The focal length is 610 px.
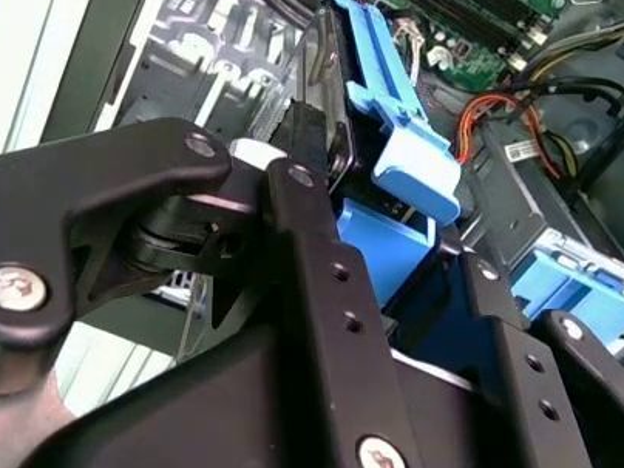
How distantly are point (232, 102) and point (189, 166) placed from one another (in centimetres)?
36.4

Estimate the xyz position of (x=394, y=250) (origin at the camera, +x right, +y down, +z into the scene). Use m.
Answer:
(0.017, 0.004, 0.130)

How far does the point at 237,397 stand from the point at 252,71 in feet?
0.763

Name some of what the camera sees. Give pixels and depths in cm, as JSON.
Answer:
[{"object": "blue bracket", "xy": [406, 170], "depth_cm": 13.0}]

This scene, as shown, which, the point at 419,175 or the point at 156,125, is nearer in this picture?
the point at 156,125

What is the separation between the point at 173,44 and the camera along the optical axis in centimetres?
27.6

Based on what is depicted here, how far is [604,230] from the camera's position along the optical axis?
0.404 metres

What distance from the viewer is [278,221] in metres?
0.099

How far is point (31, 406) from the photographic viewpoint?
67 millimetres

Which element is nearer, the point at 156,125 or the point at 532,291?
the point at 156,125

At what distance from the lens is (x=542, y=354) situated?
99mm

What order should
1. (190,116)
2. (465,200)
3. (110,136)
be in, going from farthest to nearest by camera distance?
(190,116) → (465,200) → (110,136)

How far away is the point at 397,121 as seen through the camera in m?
0.142

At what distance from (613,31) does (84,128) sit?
0.338 m

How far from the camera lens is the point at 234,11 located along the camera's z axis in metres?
0.361

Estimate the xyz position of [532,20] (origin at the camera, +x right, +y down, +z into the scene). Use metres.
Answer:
(0.143, -0.139, 0.394)

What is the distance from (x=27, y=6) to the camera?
1.376 feet

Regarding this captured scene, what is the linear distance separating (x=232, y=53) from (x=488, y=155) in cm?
20.5
